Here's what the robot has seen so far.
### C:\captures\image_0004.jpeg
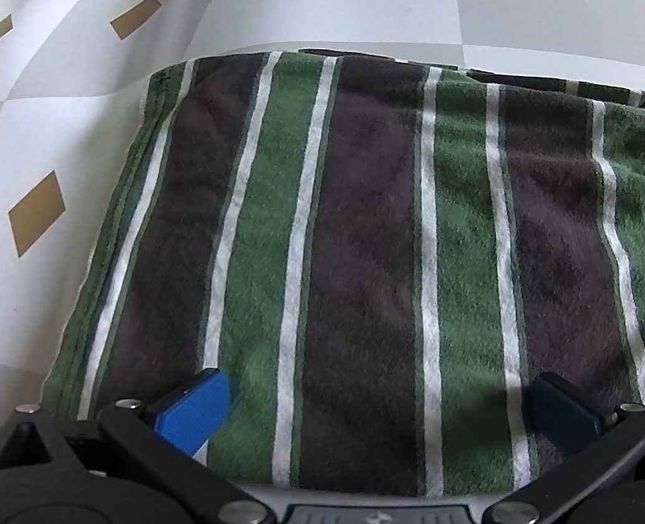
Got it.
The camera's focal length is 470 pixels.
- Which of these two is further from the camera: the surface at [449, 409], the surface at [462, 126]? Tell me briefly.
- It's the surface at [462, 126].
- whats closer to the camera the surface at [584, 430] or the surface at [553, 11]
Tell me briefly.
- I'd say the surface at [584, 430].
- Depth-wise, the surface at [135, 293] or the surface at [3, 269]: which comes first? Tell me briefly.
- The surface at [135, 293] is nearer.
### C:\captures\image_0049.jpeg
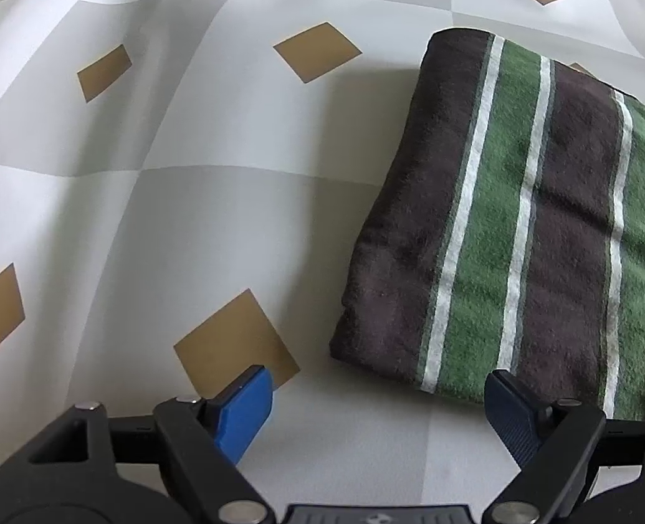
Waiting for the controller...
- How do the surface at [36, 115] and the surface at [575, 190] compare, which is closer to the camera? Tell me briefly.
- The nearer one is the surface at [575, 190].
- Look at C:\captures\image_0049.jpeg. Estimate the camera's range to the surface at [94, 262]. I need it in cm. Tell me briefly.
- It's roughly 22.7 cm from the lens.
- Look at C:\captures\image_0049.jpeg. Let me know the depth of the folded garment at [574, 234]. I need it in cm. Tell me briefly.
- Its depth is about 19.0 cm.
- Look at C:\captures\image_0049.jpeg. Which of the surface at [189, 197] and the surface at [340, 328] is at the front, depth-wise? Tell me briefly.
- Going with the surface at [340, 328].
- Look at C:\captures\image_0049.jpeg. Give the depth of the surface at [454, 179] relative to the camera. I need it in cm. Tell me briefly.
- 19.6 cm from the camera.
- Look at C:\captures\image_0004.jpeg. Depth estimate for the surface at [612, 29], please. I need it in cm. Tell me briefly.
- Somewhere near 21.7 cm.
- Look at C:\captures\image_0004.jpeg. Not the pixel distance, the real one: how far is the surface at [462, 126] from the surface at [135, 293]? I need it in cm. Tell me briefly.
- Approximately 15.5 cm.
